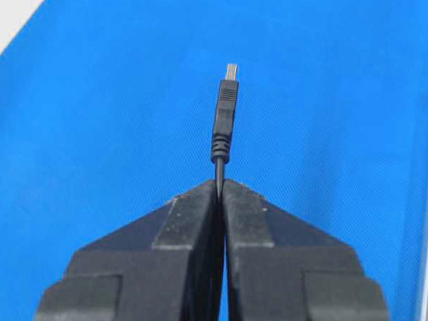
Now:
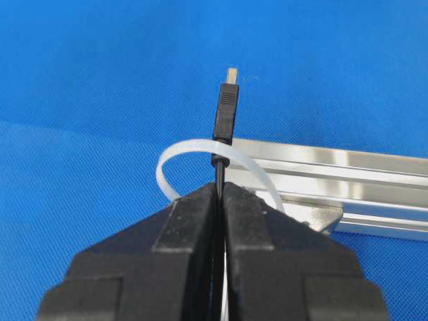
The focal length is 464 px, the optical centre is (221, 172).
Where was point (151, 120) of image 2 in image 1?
[383, 25]
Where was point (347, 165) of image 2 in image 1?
out of view
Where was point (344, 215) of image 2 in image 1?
out of view
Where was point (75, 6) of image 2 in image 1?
out of view
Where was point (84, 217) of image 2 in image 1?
[334, 87]
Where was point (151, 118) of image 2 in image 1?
[383, 24]
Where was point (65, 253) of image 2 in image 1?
[322, 109]
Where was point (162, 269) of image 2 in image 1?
on the gripper
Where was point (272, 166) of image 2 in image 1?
out of view
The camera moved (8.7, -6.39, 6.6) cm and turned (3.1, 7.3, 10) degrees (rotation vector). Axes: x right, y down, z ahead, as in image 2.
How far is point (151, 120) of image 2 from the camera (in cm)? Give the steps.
Match in image 1: (383, 25)
Lens distortion: small
Without the rotation = (383, 25) rotated by (-3.1, -7.3, -10) degrees = (293, 37)
Disparity in x = 293 - 151 = 142 px
Pixels from centre = 293 - 221 = 72 px
Depth = (focal length * move right - pixels from centre * move ahead) / disparity = (464 * 8.7 - 72 * 6.6) / 142 = (4036.8 - 475.2) / 142 = 3561.6 / 142 = 25.1 cm
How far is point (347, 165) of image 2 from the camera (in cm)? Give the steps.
Match in image 1: out of view, so can't triangulate
Depth ~ 19.8 cm
